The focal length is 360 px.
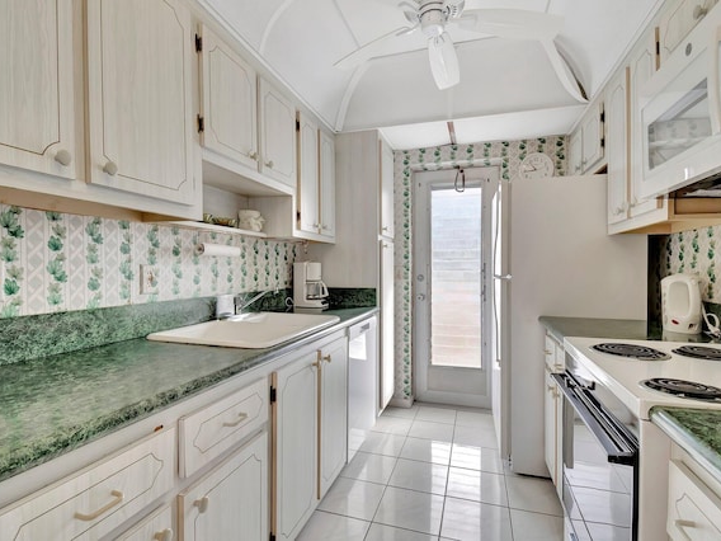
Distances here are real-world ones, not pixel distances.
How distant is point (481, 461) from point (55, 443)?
2.31 meters

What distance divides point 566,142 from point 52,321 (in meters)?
3.37

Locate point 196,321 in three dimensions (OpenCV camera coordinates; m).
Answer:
(-0.82, 0.26, 1.82)

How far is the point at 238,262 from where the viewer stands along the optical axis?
219 centimetres

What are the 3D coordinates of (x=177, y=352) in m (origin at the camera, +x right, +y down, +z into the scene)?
(-0.63, 0.28, 1.26)

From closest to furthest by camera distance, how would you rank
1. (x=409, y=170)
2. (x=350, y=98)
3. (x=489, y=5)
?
1. (x=489, y=5)
2. (x=350, y=98)
3. (x=409, y=170)

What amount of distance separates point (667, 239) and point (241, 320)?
2.52 m

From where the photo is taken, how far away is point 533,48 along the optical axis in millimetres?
2277

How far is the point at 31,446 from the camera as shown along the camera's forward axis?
594 millimetres

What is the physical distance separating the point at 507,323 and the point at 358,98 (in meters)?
1.91

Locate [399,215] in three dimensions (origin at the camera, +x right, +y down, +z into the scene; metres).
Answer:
(0.35, -0.50, 3.32)

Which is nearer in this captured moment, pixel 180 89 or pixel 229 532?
pixel 229 532

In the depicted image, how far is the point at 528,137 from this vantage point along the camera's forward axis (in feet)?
9.63

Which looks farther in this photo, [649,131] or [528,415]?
[528,415]

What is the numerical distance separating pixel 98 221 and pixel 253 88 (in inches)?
37.5

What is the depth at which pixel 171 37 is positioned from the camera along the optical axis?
1313 millimetres

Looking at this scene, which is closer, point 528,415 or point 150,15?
point 150,15

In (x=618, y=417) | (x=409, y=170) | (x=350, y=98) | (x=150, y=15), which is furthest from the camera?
(x=409, y=170)

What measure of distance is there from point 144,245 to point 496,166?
2.75m

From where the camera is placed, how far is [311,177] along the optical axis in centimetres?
244

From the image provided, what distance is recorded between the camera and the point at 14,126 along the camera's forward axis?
0.85 meters

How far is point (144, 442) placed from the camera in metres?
0.81

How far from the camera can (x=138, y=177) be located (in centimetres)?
117
